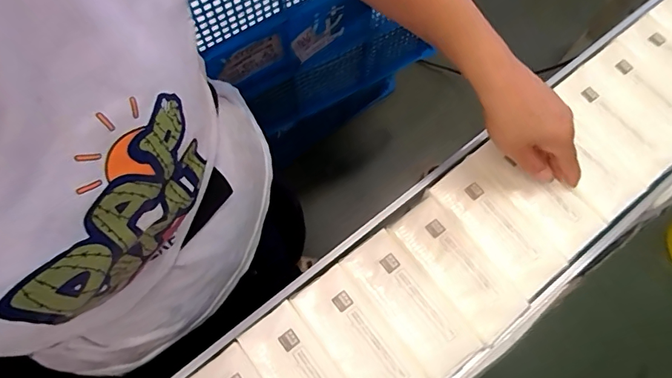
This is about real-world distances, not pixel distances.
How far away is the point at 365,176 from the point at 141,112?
1424 mm

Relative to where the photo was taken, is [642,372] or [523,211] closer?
[523,211]

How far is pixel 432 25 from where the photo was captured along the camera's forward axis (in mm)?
383

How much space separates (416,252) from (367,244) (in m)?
0.047

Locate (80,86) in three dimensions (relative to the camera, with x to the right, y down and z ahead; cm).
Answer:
(-11.9, -4.8, 20.6)

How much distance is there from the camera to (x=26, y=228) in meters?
0.202

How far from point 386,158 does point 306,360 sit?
131.8 cm

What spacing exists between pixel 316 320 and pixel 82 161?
0.822 feet

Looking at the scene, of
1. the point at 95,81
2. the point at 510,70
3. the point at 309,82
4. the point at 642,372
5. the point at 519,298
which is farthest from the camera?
the point at 642,372

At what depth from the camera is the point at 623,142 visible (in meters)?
0.479

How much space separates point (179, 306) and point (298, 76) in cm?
59.1

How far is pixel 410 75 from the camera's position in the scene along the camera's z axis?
5.591 feet

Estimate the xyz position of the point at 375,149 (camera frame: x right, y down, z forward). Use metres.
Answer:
(0.148, -0.148, 1.674)

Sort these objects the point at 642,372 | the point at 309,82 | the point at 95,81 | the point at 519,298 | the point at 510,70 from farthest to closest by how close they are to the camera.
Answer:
the point at 642,372 > the point at 309,82 > the point at 519,298 > the point at 510,70 > the point at 95,81

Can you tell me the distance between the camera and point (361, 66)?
100.5 centimetres

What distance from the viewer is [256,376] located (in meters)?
0.385

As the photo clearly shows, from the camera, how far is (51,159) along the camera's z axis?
0.205 meters

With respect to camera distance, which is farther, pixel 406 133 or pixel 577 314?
pixel 406 133

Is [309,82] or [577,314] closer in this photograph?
[309,82]

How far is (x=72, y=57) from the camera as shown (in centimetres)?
20.0

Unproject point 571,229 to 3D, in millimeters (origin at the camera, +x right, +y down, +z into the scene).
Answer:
(235, 40, 439)

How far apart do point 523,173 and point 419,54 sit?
67.3 centimetres

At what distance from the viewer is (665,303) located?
1.425m
